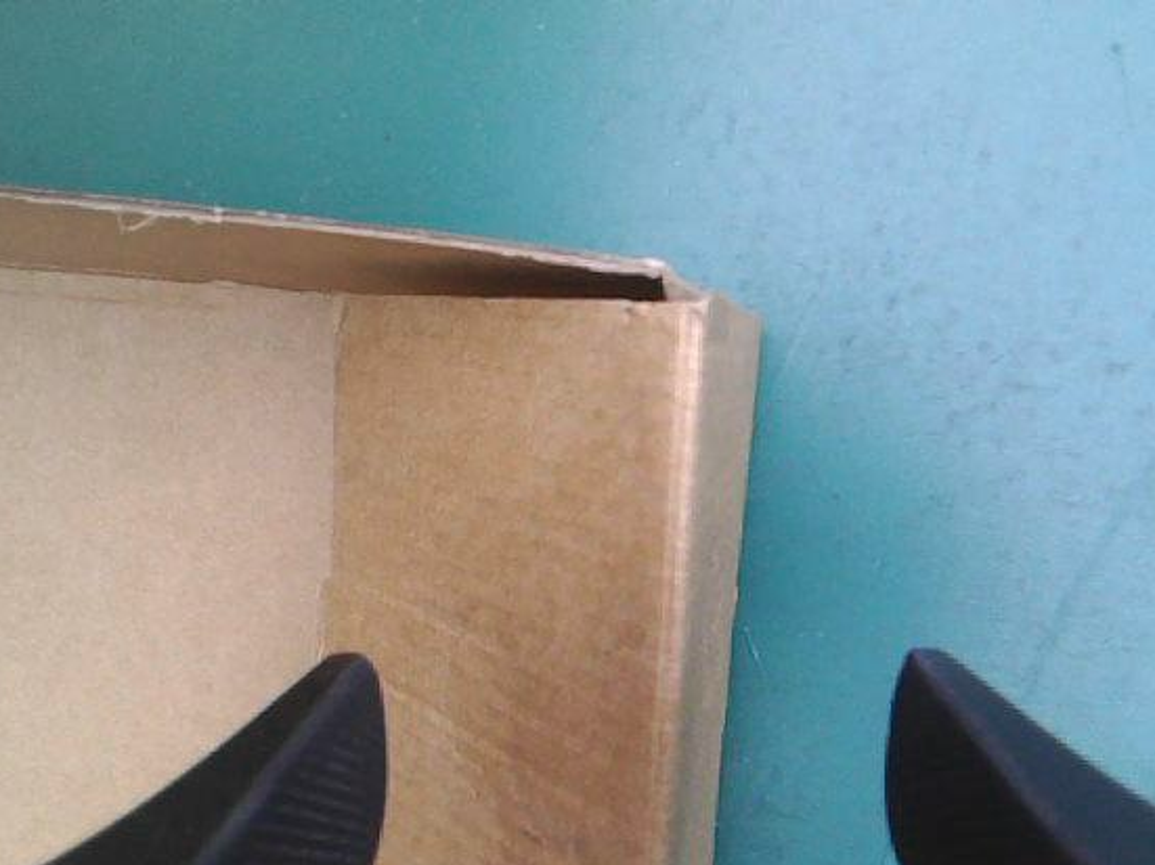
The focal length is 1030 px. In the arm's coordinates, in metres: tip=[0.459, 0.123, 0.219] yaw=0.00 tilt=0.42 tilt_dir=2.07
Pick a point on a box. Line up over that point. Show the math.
Box: at (252, 440)
Going straight down, the gripper lands at: (730, 592)
Offset right in the image ≈ -0.126 m
Offset up in the image ≈ 0.034 m
Image right, in the arm's axes = (cos(yaw), sin(yaw)) = (cos(0.00), sin(0.00)) = (1.000, 0.000)
Image up, in the arm's axes = (-sin(yaw), cos(yaw)) = (0.000, 1.000)
Move = offset right · image right + offset up · image up = -0.126 · (1.000, 0.000) + 0.034 · (0.000, 1.000) = (-0.126, 0.034) m
Goal = tip + move = (0.459, 0.123) + (-0.126, 0.034) = (0.333, 0.157) m
Distance to move = √((-0.126)² + 0.034²) = 0.131 m
Already lined up (within 0.02 m)? 0.131 ≥ 0.02, so no
